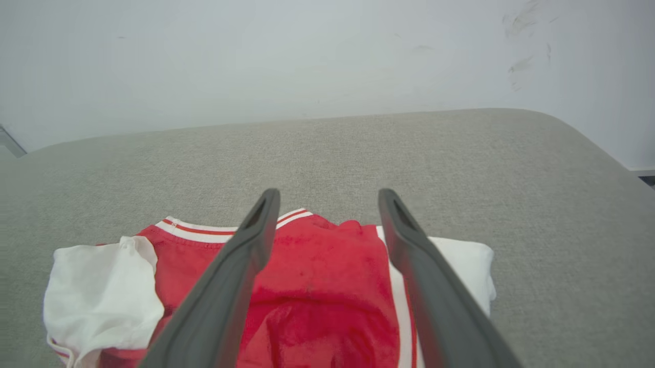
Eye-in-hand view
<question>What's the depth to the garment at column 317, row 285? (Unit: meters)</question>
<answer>It's roughly 0.172 m from the lens.</answer>
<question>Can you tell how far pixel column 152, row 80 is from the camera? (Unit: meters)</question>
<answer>0.585 m.</answer>
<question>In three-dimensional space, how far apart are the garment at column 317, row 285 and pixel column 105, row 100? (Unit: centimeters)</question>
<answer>It's about 78.4 cm.</answer>
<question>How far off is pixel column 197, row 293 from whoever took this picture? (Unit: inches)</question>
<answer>2.5 in or so.</answer>
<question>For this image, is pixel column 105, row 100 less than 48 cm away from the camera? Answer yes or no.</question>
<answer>no</answer>
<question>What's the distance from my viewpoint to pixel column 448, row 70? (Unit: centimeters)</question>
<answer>I'd say 52.4 cm.</answer>
